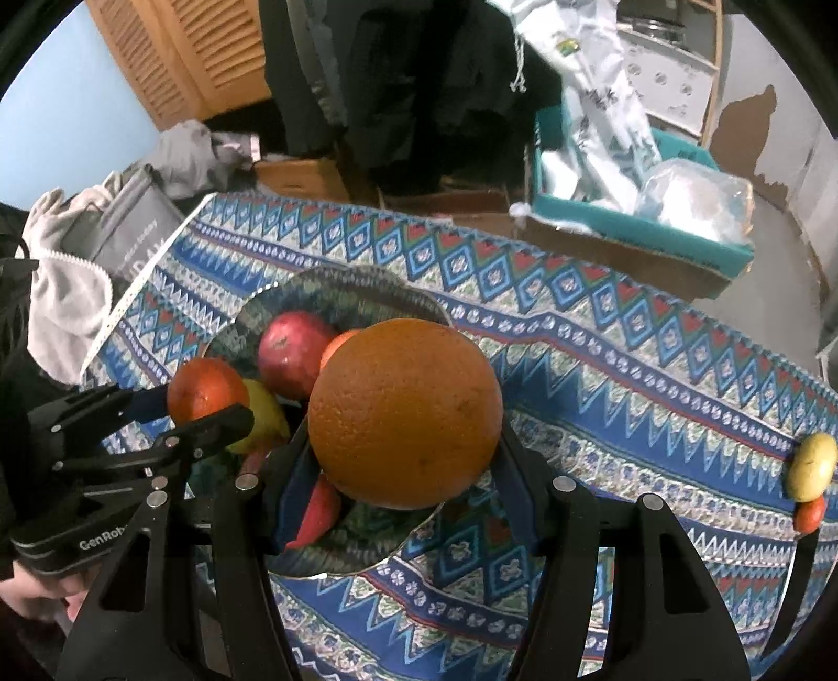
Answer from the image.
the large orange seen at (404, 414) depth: 8.2 centimetres
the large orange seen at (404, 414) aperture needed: 5.7 centimetres
